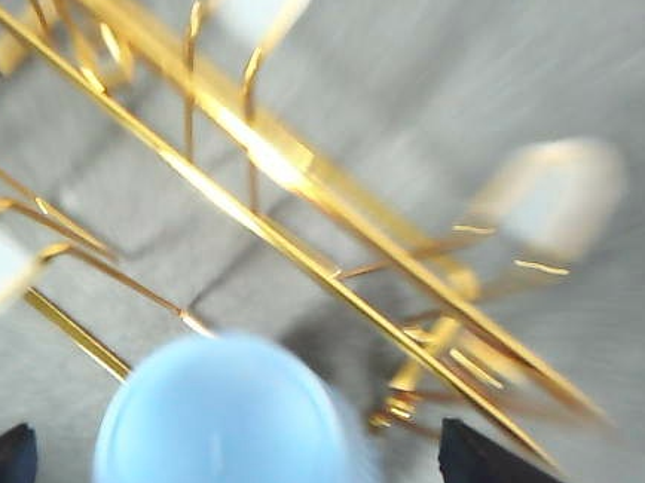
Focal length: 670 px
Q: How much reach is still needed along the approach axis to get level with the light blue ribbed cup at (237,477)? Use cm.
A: around 1.5 centimetres
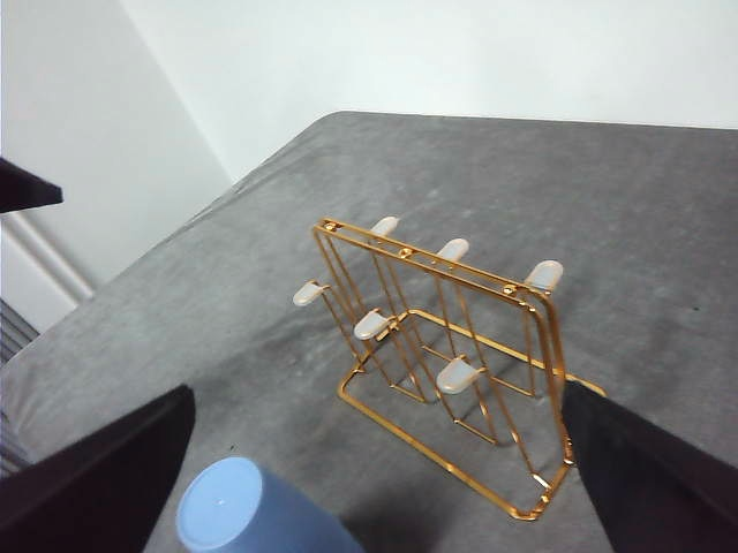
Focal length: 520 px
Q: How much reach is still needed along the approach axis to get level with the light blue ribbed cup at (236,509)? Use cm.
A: around 12.7 centimetres
